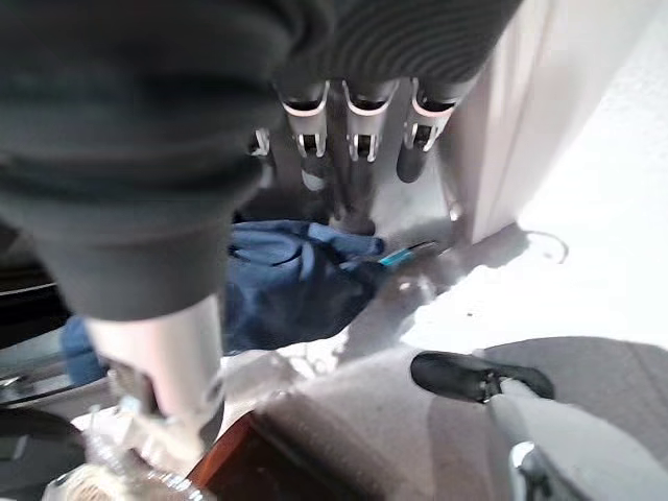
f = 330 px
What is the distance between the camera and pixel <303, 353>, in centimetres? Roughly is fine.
~68 centimetres.
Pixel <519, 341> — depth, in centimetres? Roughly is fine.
~55 centimetres.
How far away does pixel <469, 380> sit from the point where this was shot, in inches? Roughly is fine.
~21 inches.
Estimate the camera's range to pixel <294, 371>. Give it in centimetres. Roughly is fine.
~69 centimetres.
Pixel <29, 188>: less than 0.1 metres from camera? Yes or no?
Yes.
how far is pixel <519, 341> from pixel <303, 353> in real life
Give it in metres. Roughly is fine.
~0.39 metres.
